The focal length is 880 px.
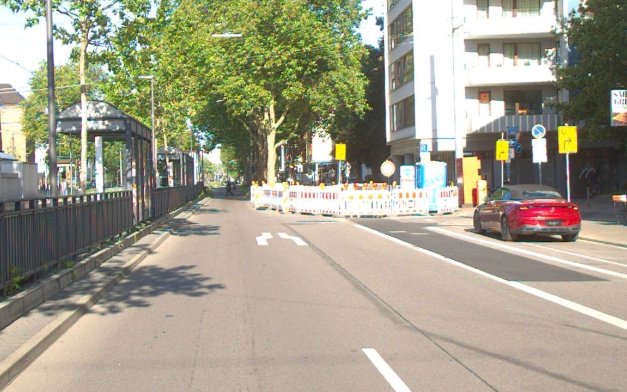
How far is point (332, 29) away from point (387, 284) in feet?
177

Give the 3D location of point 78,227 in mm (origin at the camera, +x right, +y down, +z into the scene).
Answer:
(-3610, 470, 13324)

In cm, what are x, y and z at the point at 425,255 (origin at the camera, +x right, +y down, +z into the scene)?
(227, 116, 1830)

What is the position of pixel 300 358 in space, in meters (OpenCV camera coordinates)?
(-0.11, 1.35, 7.72)

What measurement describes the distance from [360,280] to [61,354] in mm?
6728

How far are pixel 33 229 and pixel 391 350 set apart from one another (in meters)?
4.57

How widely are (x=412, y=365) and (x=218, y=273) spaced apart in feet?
24.1

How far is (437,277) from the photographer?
14.4 metres

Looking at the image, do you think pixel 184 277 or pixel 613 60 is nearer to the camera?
pixel 184 277

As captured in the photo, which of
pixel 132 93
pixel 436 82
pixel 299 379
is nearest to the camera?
pixel 299 379

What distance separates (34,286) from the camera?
31.9ft

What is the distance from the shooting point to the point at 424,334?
897cm

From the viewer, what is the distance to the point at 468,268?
52.0ft

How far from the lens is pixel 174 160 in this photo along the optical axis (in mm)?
47680

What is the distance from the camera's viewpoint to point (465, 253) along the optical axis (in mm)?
18629

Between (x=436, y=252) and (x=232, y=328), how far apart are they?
10.5 metres

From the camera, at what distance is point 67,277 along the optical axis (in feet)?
37.8

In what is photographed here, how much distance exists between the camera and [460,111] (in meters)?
54.5

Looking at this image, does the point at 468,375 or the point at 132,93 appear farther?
the point at 132,93

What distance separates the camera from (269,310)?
407 inches

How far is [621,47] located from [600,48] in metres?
2.60

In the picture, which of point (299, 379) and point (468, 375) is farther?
point (468, 375)

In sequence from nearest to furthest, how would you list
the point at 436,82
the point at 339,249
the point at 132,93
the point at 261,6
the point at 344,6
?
the point at 339,249
the point at 132,93
the point at 436,82
the point at 261,6
the point at 344,6
